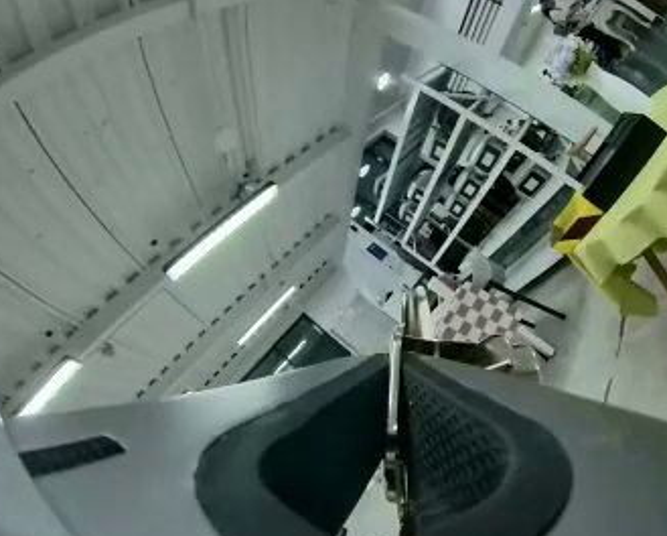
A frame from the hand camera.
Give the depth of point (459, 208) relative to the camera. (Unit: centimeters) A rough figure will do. approximately 290 centimeters
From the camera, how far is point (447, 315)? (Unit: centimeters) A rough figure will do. approximately 185 centimeters
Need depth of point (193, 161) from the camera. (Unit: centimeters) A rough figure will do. approximately 238 centimeters
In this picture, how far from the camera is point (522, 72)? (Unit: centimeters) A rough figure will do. approximately 180 centimeters
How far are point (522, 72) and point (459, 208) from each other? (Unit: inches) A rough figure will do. approximately 58 inches
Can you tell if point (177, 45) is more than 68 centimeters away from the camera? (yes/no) yes
